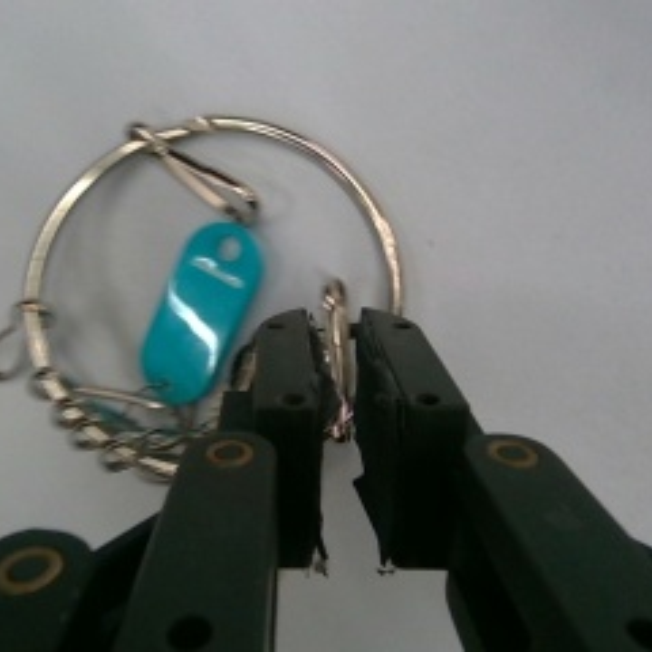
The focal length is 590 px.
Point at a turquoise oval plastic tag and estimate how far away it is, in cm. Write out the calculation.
Location: (202, 316)
Edge pixels: (163, 397), (239, 226)
Size in the image = √((239 - 163)² + (397 - 226)²) = 187 px
Actual size ≈ 4.8 cm
Depth = focal length · actual size / size in the image = 590 · 4.8 / 187 = 15.1 cm
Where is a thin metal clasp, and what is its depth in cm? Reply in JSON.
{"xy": [338, 327], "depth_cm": 14.5}
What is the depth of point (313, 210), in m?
0.146
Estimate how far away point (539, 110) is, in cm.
13.5
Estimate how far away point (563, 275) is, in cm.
13.9
